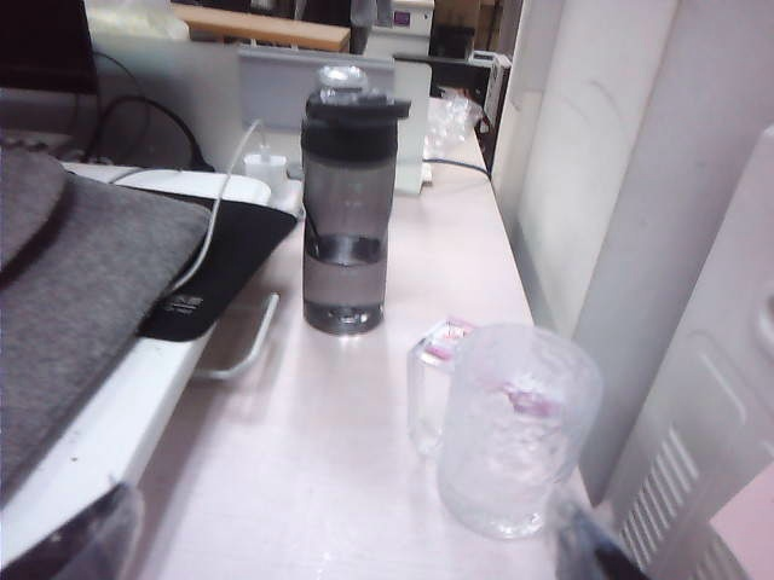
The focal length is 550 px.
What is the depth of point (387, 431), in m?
0.371
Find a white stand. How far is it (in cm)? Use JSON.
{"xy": [91, 453], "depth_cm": 26.7}
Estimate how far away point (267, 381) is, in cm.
40.7
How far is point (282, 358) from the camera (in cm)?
43.1
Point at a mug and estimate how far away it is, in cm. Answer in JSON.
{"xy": [514, 428], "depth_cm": 27.6}
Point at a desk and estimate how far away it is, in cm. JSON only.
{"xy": [350, 423], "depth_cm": 37.5}
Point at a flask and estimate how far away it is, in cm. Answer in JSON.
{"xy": [347, 204], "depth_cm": 40.9}
